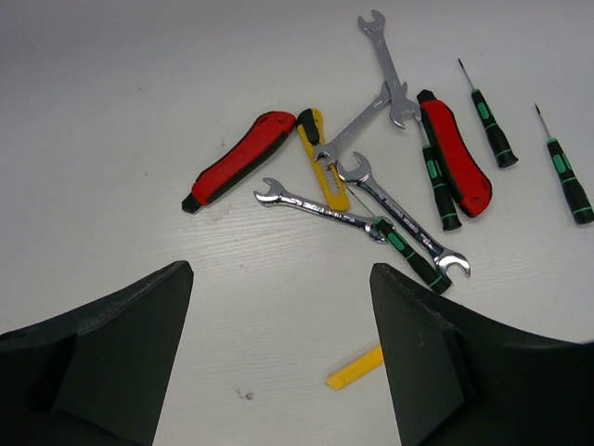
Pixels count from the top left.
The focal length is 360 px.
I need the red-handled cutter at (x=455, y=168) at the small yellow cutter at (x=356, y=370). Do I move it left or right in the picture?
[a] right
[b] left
[b] left
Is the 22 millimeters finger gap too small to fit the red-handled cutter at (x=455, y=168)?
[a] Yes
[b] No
[a] Yes
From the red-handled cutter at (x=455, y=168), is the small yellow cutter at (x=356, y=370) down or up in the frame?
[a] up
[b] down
[b] down
